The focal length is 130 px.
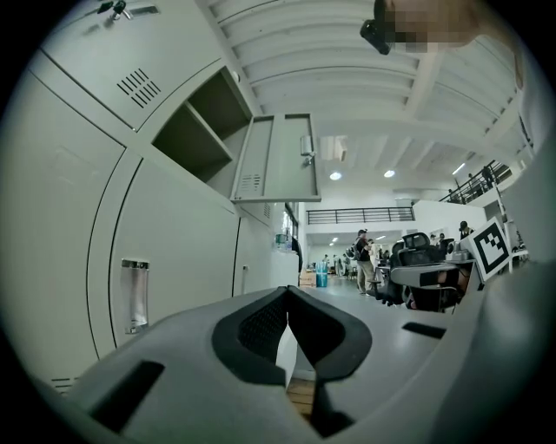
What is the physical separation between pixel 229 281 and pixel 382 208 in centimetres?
730.5

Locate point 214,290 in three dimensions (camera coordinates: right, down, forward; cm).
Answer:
(-16.1, 16.3, 27.1)

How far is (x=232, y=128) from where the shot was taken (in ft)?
1.697

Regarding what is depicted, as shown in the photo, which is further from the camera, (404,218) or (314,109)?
(404,218)

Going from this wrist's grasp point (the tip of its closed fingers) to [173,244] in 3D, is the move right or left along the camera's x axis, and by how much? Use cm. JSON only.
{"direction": "left", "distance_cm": 19.8}

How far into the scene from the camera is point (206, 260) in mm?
260

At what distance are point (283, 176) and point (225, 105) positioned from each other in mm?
418

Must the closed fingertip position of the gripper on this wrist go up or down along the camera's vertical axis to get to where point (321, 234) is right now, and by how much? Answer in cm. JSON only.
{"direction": "down", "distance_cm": 55.2}

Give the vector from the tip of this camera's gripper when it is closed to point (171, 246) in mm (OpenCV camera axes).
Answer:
(-199, -10, 76)

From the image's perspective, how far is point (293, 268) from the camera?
948mm

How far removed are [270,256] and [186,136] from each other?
1.965ft

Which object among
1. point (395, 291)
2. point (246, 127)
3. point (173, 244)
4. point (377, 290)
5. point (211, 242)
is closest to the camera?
point (173, 244)

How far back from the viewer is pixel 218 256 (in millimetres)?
298

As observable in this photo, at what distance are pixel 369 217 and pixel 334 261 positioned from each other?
2.752 m

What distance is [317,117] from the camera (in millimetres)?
1226

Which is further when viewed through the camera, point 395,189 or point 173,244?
point 395,189

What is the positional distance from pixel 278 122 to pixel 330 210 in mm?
6117

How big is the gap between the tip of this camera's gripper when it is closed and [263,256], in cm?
46.7

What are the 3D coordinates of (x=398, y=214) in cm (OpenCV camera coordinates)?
(575.6, -35.5, 526.0)

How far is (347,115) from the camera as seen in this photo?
112.8 cm

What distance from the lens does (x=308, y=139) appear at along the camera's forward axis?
41.6 centimetres

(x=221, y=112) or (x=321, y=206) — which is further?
(x=321, y=206)

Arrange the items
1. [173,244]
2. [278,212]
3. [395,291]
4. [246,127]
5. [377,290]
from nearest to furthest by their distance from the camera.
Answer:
[173,244] < [246,127] < [278,212] < [395,291] < [377,290]

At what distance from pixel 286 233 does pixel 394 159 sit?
6.107 m

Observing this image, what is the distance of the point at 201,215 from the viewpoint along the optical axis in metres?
0.255

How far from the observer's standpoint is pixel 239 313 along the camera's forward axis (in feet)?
0.215

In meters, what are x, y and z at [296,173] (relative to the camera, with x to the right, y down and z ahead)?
(0.044, -0.149, 0.385)
